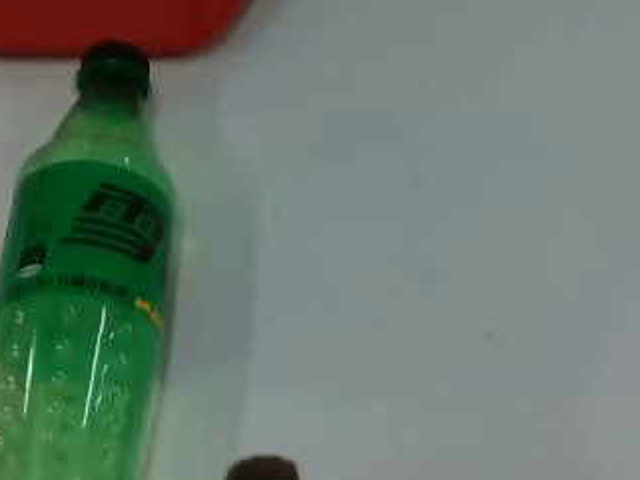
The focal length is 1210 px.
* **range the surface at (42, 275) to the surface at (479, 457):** 16.6 centimeters
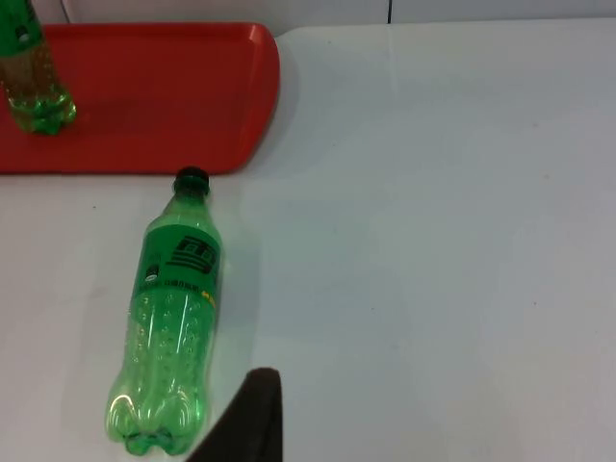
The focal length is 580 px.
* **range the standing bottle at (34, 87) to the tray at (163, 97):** 13.3 centimeters
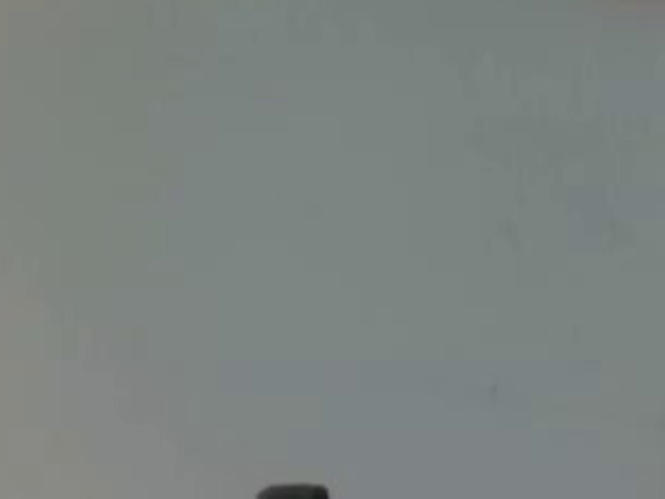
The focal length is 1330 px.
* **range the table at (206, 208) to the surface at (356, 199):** 5.9 centimeters
